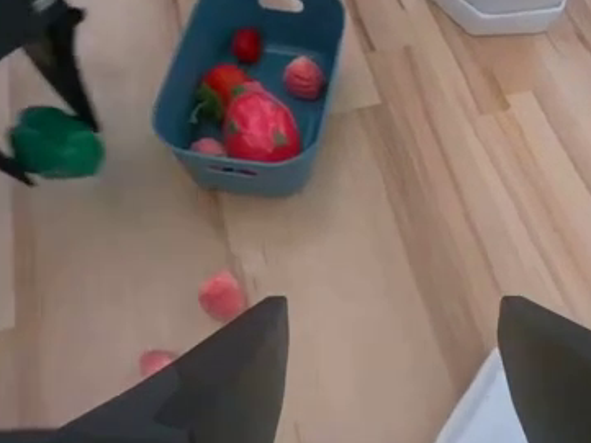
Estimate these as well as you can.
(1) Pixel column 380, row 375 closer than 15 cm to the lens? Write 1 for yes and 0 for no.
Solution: 0
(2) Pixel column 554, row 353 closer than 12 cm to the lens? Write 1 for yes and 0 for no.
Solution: 1
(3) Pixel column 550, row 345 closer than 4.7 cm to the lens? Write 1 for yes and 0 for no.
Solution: 0
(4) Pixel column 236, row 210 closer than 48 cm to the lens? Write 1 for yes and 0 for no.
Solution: 1
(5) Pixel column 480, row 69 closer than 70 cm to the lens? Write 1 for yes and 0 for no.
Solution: 1
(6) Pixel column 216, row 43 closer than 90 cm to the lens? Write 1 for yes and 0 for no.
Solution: 1
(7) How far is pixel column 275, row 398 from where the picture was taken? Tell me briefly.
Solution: 9.4 cm or so.
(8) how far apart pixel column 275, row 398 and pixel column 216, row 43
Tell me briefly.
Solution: Somewhere around 35.4 cm.
